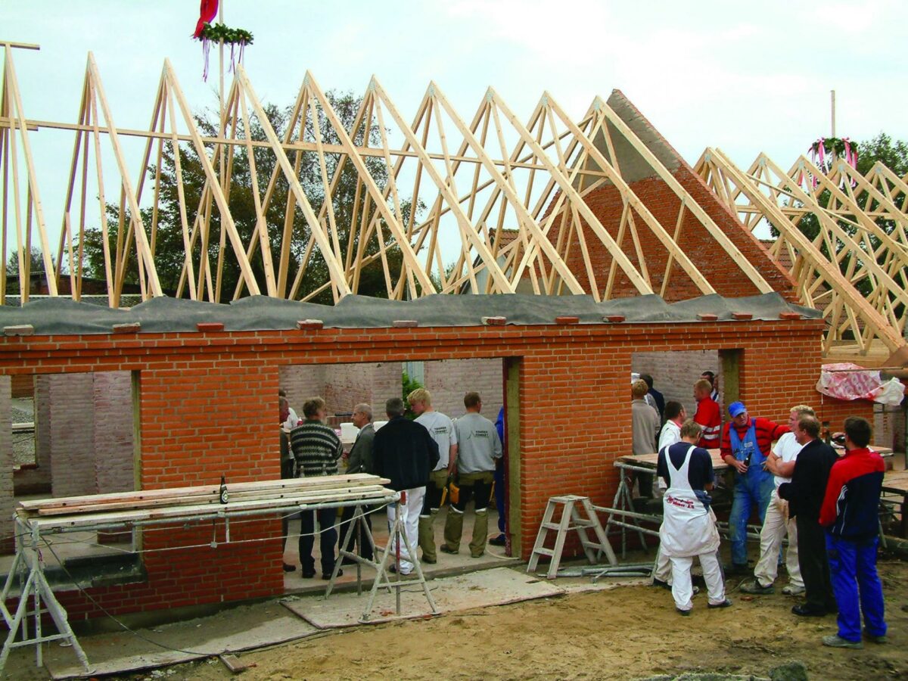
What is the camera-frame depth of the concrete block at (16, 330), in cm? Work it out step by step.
Opposite edges: (3, 330), (34, 329)
Actual size across the line of sight ≈ 26.2 cm
Size in pixels = √((34 - 3)² + (330 - 329)²) = 31 px
Focal length ≈ 870 px
Depth = focal length × actual size / size in pixels = 870 × 26.2 / 31 = 735.3 cm
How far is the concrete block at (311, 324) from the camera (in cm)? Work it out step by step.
Opposite edges: (296, 324), (323, 324)
Actual size across the line of sight ≈ 26.9 cm
Size in pixels = 323 - 296 = 27 px
Depth = focal length × actual size / size in pixels = 870 × 26.9 / 27 = 866.8 cm
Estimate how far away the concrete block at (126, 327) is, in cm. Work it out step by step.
Opposite edges: (112, 329), (140, 327)
Actual size across the line of sight ≈ 26.2 cm
Size in pixels = √((140 - 112)² + (329 - 327)²) = 28 px
Depth = focal length × actual size / size in pixels = 870 × 26.2 / 28 = 814.1 cm
